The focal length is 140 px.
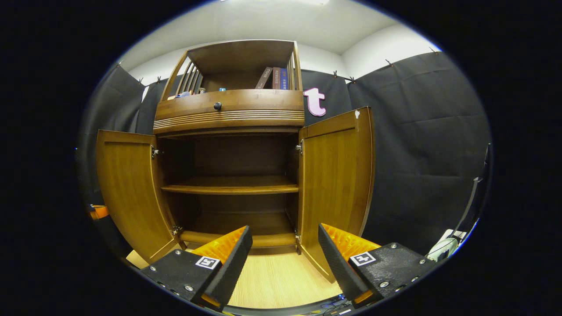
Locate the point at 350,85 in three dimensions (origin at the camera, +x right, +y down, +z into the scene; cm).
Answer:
(76.6, -96.9, 120.9)

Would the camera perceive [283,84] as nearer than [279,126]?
No

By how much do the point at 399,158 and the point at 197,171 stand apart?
137.8 centimetres

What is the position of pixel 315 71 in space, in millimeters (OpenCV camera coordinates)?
(334, -1024, 1103)

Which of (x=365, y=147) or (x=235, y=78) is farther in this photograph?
(x=235, y=78)

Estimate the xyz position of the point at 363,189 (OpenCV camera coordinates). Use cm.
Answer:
(13.8, 5.4, 20.3)

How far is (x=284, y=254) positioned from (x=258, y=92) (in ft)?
2.595

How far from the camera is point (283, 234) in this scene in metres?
0.608

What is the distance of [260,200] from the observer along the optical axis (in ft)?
2.850

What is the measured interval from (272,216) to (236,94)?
0.786m

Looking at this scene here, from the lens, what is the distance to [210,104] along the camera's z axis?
38.6 cm

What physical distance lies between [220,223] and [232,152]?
483 millimetres

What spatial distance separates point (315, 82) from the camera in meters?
1.089

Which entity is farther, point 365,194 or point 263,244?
point 263,244

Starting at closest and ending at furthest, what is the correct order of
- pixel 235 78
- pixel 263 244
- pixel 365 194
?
pixel 365 194 < pixel 263 244 < pixel 235 78

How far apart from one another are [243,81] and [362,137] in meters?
0.906

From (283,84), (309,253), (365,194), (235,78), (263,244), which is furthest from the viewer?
(235,78)

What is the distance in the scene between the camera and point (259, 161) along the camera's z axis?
0.839 metres

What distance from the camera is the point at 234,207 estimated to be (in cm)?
83.6

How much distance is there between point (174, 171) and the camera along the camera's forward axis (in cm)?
51.2

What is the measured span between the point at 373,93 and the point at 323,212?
127.6 cm

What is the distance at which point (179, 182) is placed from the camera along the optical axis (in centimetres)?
51.0

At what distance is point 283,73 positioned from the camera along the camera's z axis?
643 millimetres
